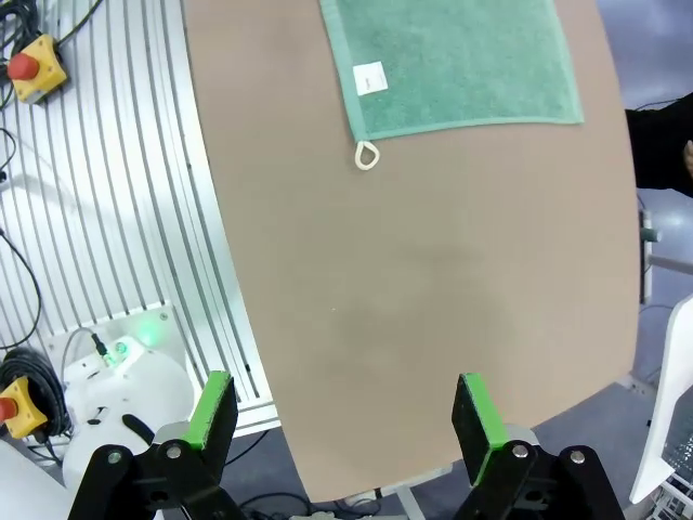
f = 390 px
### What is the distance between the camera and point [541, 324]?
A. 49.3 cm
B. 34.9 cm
A

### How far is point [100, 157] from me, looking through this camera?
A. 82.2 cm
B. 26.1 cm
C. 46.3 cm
C

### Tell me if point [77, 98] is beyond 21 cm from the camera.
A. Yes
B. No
A

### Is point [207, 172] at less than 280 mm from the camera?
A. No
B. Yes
A

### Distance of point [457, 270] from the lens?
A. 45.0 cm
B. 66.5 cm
A

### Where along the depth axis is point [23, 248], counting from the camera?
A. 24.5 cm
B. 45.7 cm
B

